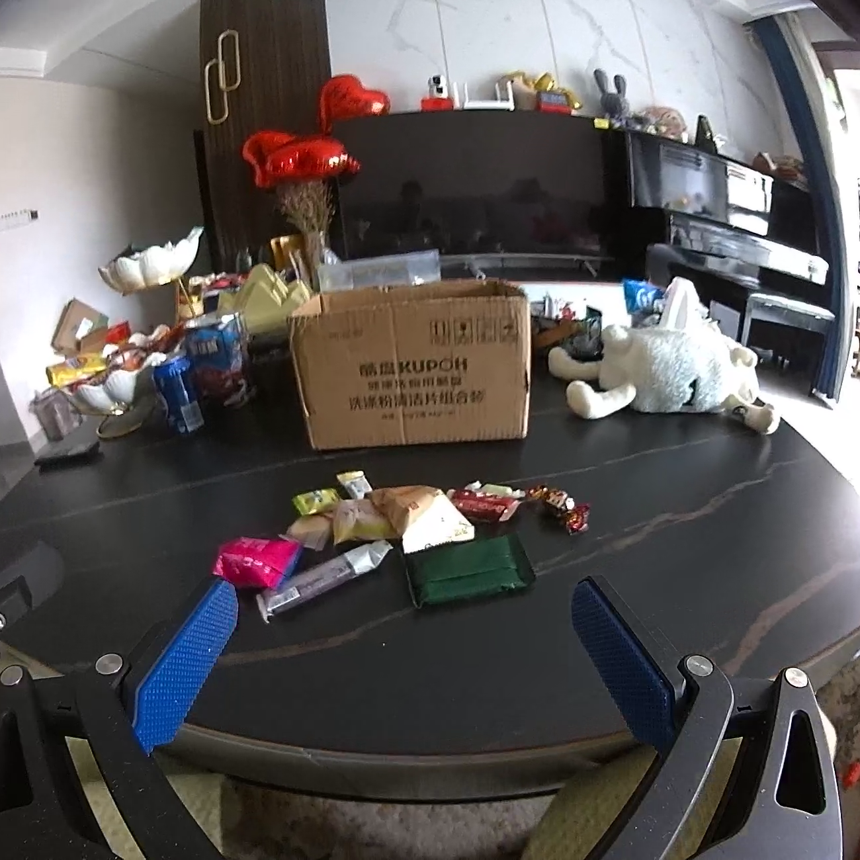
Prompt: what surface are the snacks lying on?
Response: a dark, veined tabletop

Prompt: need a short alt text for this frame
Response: A two-jawed gripper faces a scatter of wrapped snacks in a living room.

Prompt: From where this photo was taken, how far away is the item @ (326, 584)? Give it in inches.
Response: That's 10.8 inches.

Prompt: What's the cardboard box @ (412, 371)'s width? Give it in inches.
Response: About 9.1 inches across.

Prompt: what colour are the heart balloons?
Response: The heart balloons are shiny red.

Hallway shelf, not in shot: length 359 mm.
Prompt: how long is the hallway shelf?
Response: 359 mm

